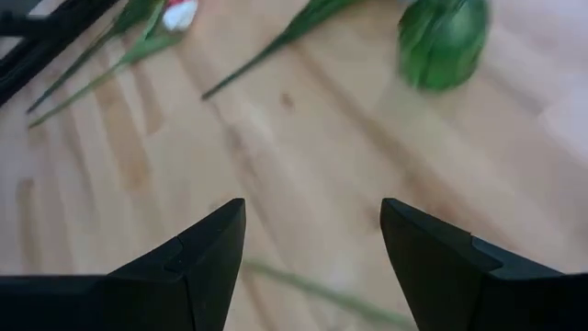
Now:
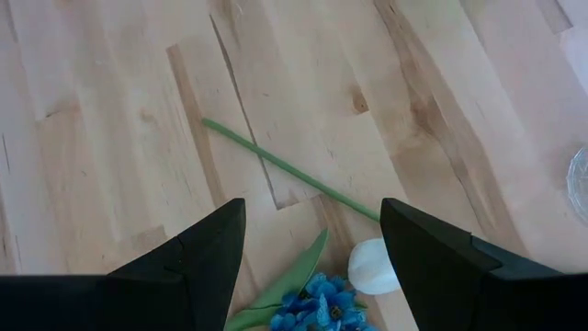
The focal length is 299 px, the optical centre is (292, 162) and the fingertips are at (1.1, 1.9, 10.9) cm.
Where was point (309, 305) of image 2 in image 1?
out of view
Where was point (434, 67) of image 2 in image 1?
[433, 173]
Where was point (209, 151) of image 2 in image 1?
[257, 291]
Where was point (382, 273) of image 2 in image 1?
out of view
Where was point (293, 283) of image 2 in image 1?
out of view
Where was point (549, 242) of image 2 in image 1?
out of view
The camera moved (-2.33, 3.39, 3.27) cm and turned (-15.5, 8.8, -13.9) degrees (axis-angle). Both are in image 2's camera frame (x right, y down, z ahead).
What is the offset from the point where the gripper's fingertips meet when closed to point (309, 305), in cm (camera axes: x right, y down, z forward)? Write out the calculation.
Same point in image 1: out of view, so can't triangulate
Depth by eye ≈ 19.0 cm
Right of the camera = (x − centre x) × depth / focal length = (309 − 292) × 19.0 / 299 = 1.1 cm
Down from the camera = (y − centre y) × depth / focal length = (305 − 162) × 19.0 / 299 = 9.1 cm
From the fingertips = (right, down, depth) − fingertips = (1.1, 9.1, 19.0) − (1.1, 1.9, 10.9) = (0.0, 7.2, 8.1) cm
Would the fingertips close on that exact spot? no
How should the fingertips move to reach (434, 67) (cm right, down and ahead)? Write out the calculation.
Same point in image 1: (433, 173)
Lens distortion: small
Without the rotation = (433, 173) rotated by (15.5, -8.8, 13.9) degrees = (385, 120)
Parallax in y = 120 − 67 = 53 px
Pixels from centre = 120 − 162 = -42 px
Depth = (focal length × move down − pixels from centre × move ahead) / parallax = (299 × 3.39 − (-42) × 3.27) / 53 = (1013.61 − (-137.34)) / 53 = 1150.95 / 53 = 21.7 cm
Right of the camera = (x − centre x) × depth / focal length = (434 − 292) × 21.7 / 299 = 10.3 cm
Down from the camera = (y − centre y) × depth / focal length = (67 − 162) × 21.7 / 299 = -6.9 cm
From the fingertips = (right, down, depth) − fingertips = (10.3, -6.9, 21.7) − (1.1, 1.9, 10.9) = (9.2, -8.8, 10.8) cm
Would the fingertips close on that exact spot? no
